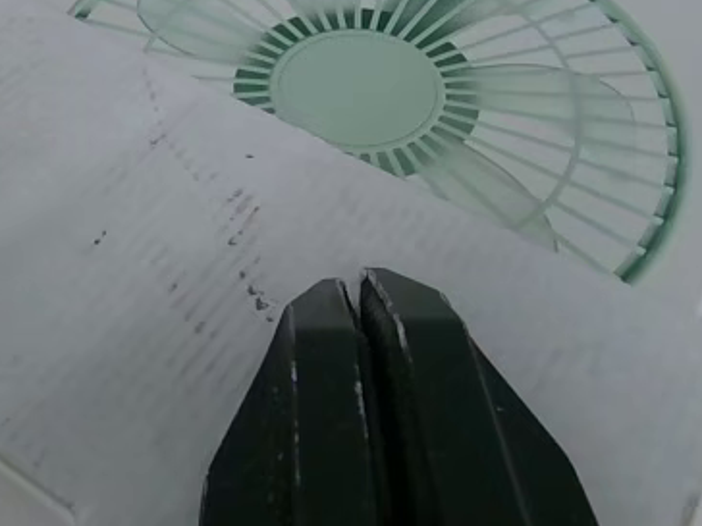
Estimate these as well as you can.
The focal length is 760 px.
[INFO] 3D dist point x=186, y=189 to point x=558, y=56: 72 mm
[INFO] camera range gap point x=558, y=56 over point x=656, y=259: 25 mm
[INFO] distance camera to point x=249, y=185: 116 mm
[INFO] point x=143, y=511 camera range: 86 mm
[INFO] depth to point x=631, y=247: 114 mm
